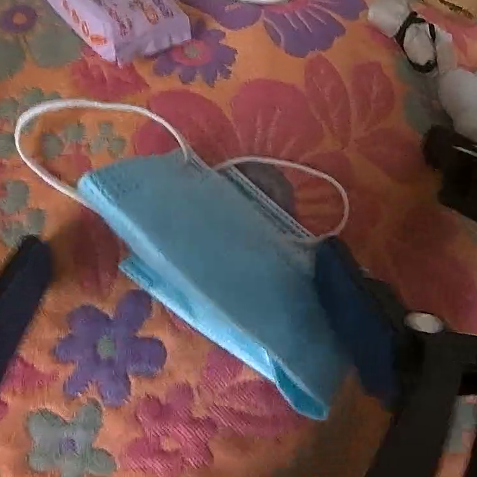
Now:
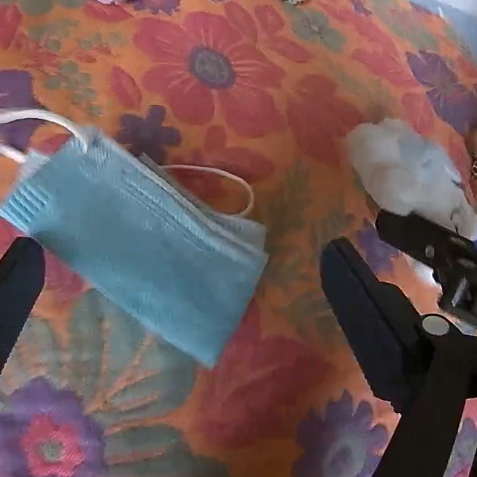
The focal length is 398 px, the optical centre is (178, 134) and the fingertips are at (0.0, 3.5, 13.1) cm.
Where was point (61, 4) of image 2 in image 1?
[37, 61]
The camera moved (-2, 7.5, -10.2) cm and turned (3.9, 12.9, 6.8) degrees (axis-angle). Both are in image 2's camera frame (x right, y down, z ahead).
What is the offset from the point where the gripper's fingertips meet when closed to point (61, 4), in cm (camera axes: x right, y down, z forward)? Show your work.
Same point in image 1: (37, 61)
Lens distortion: significant, but it mostly cancels in the depth
Corrected for the turn = (37, 61) rotated by (-3.9, -12.9, -6.8) degrees = (-80, 107)
Shift in x = -80 − 61 = -141 px
Pixels from centre = -80 − 178 = -258 px
Depth = (focal length × move right − pixels from centre × move ahead) ÷ shift = (398 × (-2) − (-258) × (-10.2)) ÷ (-141) = (-796 − 2631.6) ÷ (-141) = -3427.6 ÷ (-141) = 24.3 cm
Right of the camera ≈ -7.6 cm
Down from the camera ≈ -8.5 cm
From the fingertips = (right, down, depth) − fingertips = (-7.6, -8.5, 24.3) − (0.0, 3.5, 13.1) = (-7.6, -12.0, 11.2) cm
If I closed now, would that point be between the fingertips? no
